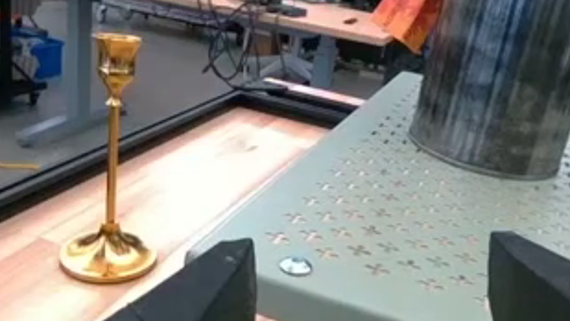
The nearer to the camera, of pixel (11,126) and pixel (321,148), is pixel (321,148).
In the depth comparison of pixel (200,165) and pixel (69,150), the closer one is pixel (200,165).
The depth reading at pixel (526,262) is 0.09 metres.
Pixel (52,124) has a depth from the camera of 3.01 metres.
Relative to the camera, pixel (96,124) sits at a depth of 3.20 metres.
